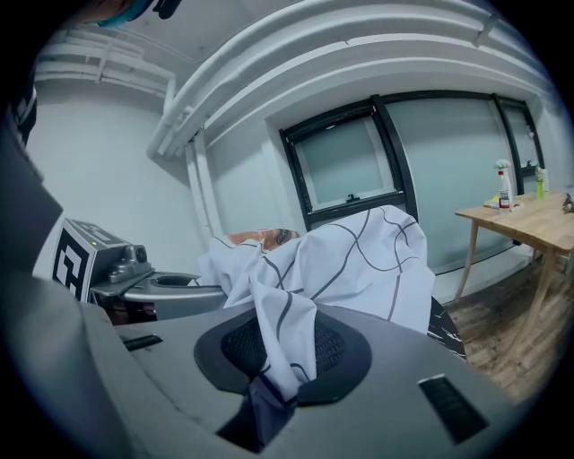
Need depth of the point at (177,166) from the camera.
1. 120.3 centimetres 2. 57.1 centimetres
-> 1
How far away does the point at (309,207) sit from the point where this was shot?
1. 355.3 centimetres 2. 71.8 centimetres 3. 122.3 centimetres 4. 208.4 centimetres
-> 3
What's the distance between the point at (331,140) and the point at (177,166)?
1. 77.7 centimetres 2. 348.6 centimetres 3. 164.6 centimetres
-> 3
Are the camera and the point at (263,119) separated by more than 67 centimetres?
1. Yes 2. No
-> 1
